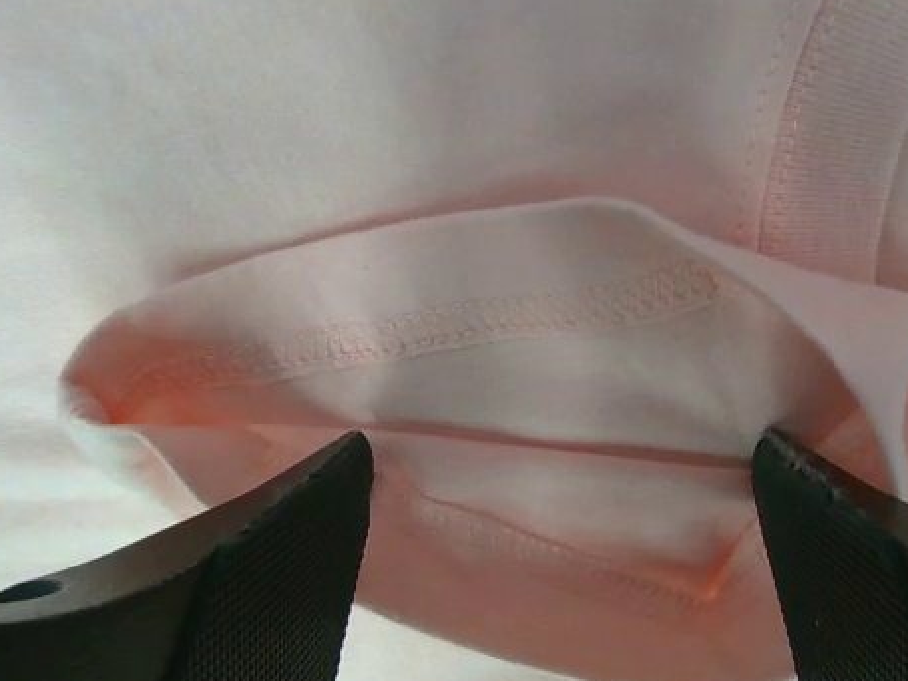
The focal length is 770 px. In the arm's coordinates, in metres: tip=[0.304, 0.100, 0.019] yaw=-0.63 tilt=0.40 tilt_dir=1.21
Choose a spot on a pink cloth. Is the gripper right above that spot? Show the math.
Pink cloth: pixel (554, 190)
Going straight down, the gripper lands at: (565, 462)
Gap right in the picture ≈ -0.002 m
Gap up in the picture ≈ 0.052 m
Picture right, in the arm's axes = (cos(yaw), sin(yaw)) = (cos(-0.63), sin(-0.63)) = (0.808, -0.589)
Picture up, in the arm's axes = (-sin(yaw), cos(yaw)) = (0.589, 0.808)
Move = gap right · picture right + gap up · picture up = -0.002 · (0.808, -0.589) + 0.052 · (0.589, 0.808) = (0.029, 0.043) m
Goal = tip + move = (0.304, 0.100) + (0.029, 0.043) = (0.333, 0.143) m
Distance to move = √(0.029² + 0.043²) = 0.052 m
Lined up (within 0.02 m)? 0.052 ≥ 0.02, so no
